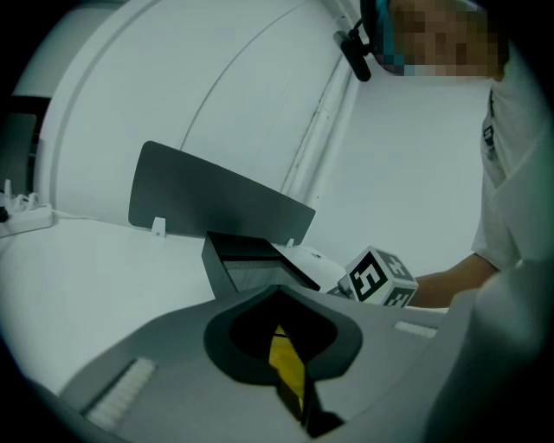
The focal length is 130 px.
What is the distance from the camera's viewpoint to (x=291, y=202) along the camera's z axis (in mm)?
598

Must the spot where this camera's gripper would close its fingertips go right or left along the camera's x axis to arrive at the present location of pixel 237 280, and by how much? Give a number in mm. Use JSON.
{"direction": "left", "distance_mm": 82}

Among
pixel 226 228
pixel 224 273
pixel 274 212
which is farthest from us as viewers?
pixel 274 212

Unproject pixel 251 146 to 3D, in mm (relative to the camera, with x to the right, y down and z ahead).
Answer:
(-111, -321, 512)

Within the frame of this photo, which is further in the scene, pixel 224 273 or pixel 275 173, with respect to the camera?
pixel 275 173

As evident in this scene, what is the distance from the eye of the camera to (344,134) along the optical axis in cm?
84.8

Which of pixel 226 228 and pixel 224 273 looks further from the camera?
pixel 226 228

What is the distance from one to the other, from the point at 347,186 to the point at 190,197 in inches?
35.24

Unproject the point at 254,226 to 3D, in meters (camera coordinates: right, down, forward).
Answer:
(-0.092, 0.021, 0.528)

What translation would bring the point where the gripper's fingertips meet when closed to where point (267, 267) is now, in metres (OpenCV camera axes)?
(-0.033, 0.062, 0.201)

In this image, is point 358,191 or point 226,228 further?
point 358,191

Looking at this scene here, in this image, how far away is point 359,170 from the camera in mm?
771

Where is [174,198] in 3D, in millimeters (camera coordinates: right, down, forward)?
(-289, -63, 309)

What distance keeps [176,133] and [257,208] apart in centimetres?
39.6

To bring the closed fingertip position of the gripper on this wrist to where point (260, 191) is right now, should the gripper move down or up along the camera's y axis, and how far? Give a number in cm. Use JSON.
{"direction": "up", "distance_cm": 16.3}

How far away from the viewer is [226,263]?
0.846ft

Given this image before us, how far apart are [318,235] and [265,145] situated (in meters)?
0.682

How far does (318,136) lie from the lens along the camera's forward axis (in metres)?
0.595

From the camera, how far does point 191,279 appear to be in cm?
24.0

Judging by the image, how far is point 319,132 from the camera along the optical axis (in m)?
0.593

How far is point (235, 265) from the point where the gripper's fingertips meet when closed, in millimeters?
190

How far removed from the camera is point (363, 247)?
0.714 meters

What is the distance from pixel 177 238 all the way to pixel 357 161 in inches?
42.66

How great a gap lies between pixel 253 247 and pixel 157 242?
27.1cm

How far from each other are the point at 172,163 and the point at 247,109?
378 millimetres

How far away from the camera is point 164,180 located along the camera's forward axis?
0.902ft

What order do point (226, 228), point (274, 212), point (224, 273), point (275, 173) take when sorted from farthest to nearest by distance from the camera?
point (275, 173)
point (274, 212)
point (226, 228)
point (224, 273)
